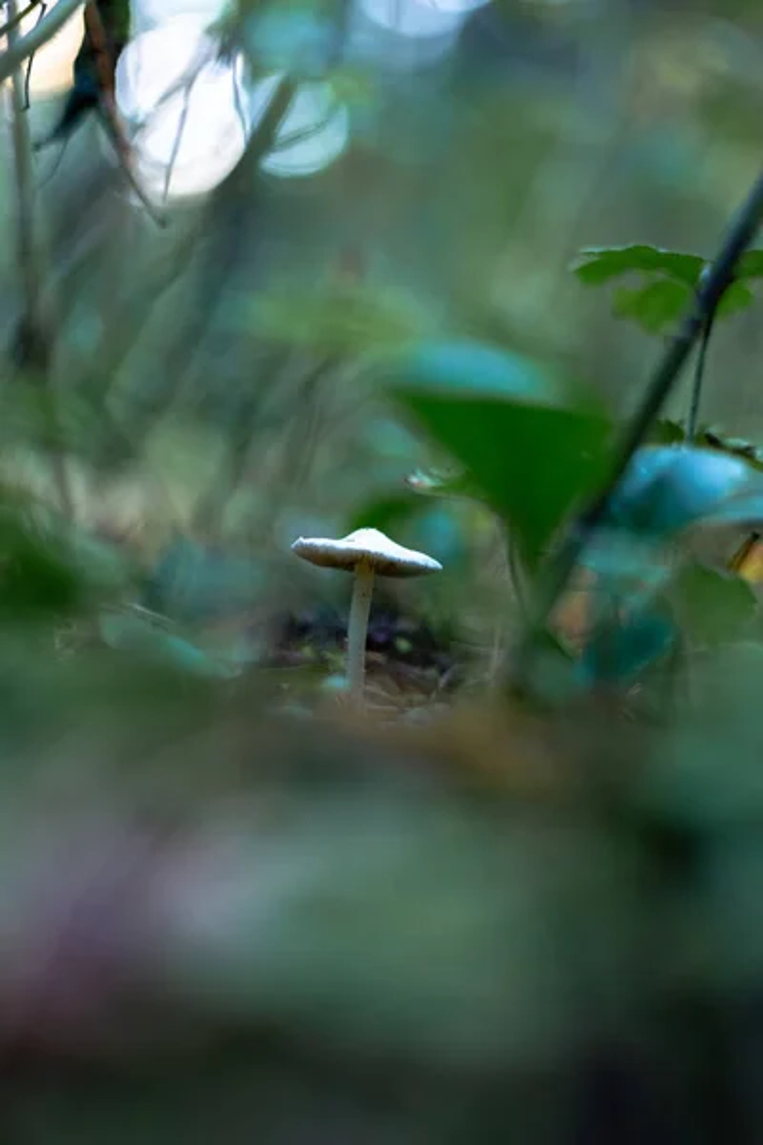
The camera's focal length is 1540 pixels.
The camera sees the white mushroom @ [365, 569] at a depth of 44.3 cm.
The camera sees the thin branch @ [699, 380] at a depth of 39.0 cm.
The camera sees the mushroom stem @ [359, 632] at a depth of 43.4 cm.
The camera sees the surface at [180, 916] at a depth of 22.1 cm.
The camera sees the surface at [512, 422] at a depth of 29.1 cm.
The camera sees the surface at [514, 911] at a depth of 22.3 cm.
